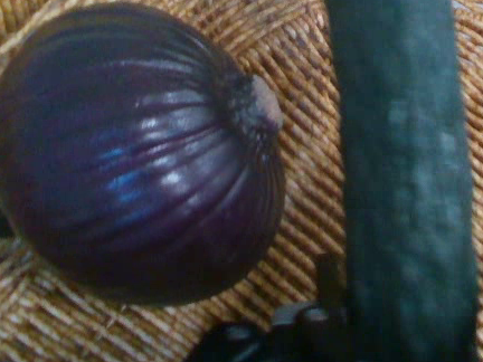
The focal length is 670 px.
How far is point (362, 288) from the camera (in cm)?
15.1
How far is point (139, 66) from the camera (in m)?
0.162
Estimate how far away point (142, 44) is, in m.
0.165
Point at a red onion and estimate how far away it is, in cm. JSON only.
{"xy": [138, 168], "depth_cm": 15.6}
